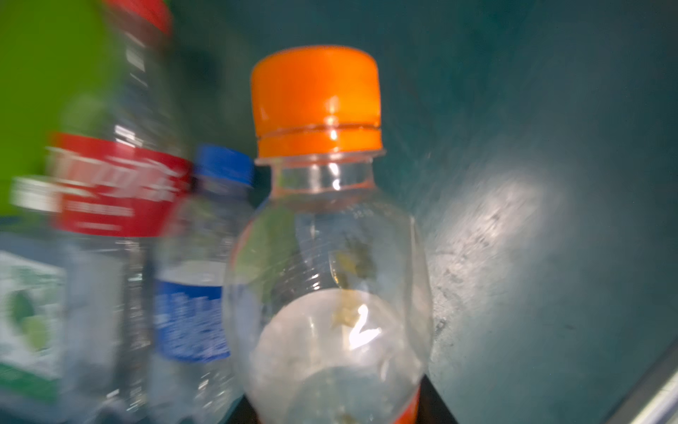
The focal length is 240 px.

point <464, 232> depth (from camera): 161mm.
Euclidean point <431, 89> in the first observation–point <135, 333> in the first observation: 228mm.
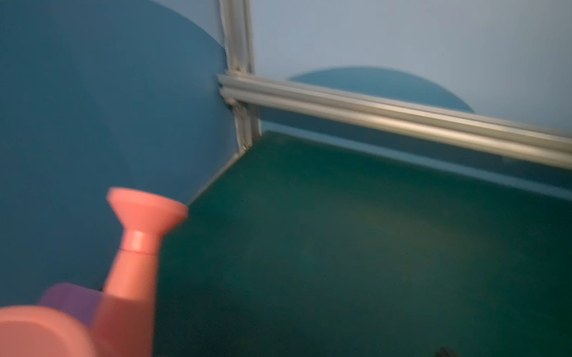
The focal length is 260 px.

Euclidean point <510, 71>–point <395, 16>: 149mm.
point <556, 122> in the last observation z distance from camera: 305mm.
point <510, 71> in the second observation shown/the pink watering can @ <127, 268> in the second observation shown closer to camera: The pink watering can @ <127, 268> in the second observation shown.
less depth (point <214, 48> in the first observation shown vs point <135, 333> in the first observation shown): Point <135, 333> in the first observation shown.
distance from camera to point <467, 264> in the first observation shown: 162mm.
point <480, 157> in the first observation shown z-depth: 155mm.
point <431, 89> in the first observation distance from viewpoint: 154mm.
